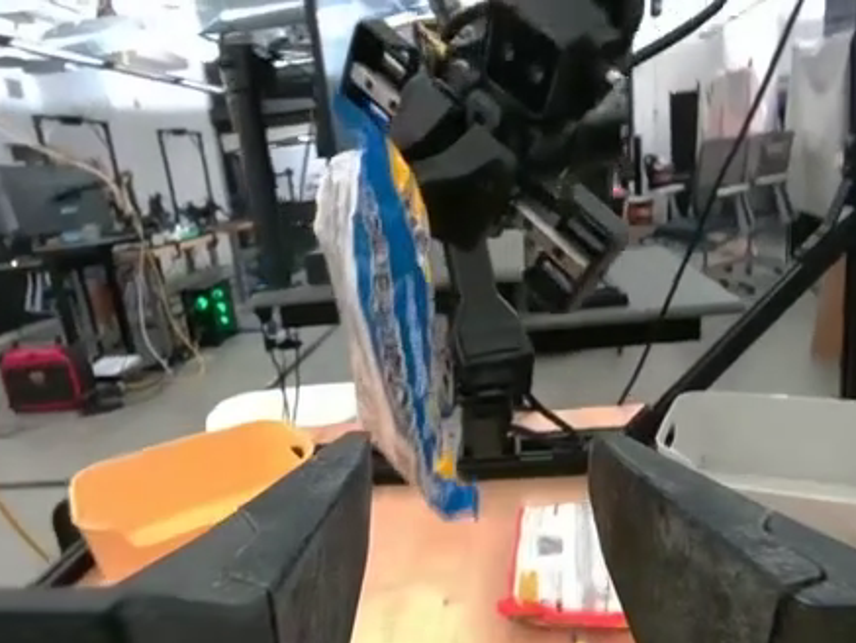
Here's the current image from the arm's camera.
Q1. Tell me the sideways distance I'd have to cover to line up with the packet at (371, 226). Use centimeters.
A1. left 2.8 centimeters

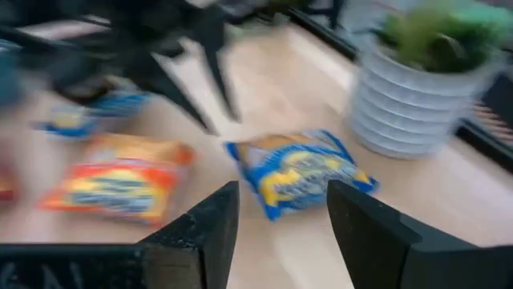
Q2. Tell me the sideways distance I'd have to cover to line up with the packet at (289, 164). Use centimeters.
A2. right 2.1 centimeters

